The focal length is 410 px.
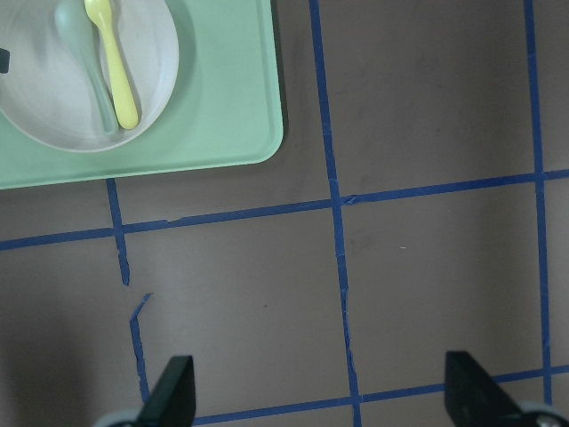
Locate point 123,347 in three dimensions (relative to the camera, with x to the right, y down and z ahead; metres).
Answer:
(-0.188, 0.153, 0.477)

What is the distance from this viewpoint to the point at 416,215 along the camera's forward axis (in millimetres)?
477

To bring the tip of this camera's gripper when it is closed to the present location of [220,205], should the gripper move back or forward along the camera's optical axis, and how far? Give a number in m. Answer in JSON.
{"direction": "forward", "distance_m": 0.302}

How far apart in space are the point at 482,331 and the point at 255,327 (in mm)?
275

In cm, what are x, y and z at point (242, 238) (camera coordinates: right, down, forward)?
(-4.9, 2.7, 46.9)

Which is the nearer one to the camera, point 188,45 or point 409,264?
point 188,45

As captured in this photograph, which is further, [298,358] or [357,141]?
[298,358]

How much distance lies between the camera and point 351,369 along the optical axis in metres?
0.498

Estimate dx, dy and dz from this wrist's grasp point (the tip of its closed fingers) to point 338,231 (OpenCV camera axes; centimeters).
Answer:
(4.8, -3.8, 31.3)

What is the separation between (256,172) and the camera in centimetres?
45.9

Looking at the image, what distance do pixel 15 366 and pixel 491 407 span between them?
52.9cm

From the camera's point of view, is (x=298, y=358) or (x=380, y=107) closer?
(x=380, y=107)

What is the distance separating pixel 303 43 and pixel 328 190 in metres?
0.162

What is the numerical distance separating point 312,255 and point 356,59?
0.732 ft

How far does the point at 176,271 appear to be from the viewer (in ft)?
1.539

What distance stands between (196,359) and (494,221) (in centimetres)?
38.6

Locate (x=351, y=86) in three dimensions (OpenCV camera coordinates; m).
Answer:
(0.072, -0.140, 0.452)

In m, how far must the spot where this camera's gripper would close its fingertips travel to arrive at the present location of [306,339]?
0.341

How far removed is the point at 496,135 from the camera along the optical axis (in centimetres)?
46.9

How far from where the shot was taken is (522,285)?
0.496 metres

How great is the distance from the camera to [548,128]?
0.471 m

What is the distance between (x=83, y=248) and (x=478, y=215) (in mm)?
452

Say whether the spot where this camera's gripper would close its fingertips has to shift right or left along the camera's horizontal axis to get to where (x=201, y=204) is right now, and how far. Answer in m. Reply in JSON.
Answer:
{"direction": "left", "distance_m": 0.106}

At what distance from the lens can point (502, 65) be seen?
458mm

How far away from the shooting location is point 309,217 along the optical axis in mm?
470
